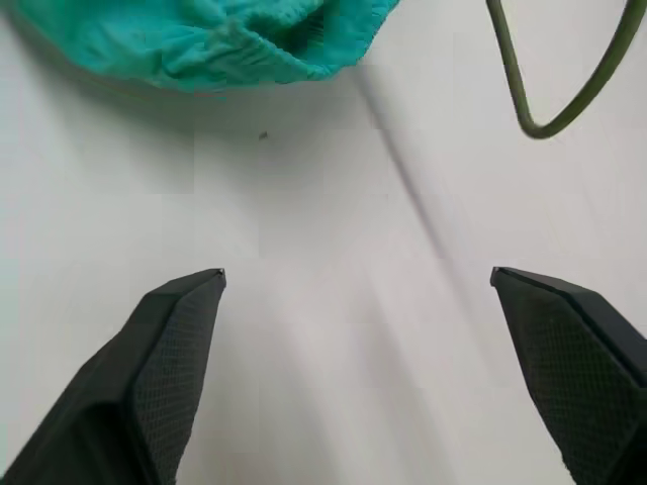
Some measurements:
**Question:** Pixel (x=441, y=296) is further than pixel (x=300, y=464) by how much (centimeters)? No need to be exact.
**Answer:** 5cm

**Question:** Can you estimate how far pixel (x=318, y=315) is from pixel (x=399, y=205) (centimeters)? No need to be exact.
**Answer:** 8cm

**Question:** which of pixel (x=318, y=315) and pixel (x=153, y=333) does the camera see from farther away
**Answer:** Pixel (x=318, y=315)

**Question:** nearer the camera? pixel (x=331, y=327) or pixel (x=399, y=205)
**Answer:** Pixel (x=331, y=327)

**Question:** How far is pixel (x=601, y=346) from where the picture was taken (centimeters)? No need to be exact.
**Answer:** 6cm

